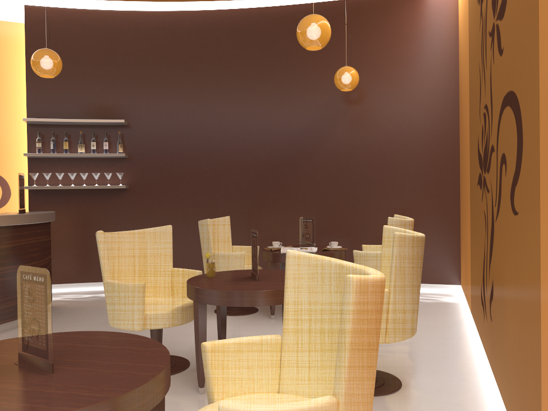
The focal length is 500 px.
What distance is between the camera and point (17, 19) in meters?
7.27

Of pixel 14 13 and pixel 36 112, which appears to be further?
pixel 14 13

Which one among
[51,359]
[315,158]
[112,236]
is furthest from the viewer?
[315,158]

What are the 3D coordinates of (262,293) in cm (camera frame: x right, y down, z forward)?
(-7, 52, 295)

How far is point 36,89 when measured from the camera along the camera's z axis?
6563 mm

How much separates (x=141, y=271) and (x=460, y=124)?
13.9 ft

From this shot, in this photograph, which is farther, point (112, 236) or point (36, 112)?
point (36, 112)

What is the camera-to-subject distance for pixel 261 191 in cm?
678

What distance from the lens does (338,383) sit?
4.56 ft

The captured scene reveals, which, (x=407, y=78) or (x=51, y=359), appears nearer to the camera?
(x=51, y=359)

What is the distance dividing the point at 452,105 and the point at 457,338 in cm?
312

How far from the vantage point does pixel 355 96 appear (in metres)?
6.50

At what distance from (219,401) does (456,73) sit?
5.47 metres

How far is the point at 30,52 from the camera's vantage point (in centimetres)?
654

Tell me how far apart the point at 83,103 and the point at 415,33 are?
4438 mm

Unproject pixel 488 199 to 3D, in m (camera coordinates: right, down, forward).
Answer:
(1.42, -0.04, 3.30)

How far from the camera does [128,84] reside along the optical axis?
22.3 feet

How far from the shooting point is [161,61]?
22.4ft

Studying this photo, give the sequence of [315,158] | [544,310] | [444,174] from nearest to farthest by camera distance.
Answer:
1. [544,310]
2. [444,174]
3. [315,158]

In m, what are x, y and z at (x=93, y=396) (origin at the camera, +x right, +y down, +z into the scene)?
(-0.51, 0.54, 1.40)

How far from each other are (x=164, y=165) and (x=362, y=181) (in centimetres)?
269

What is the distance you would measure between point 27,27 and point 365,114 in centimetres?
459

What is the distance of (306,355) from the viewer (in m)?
1.94
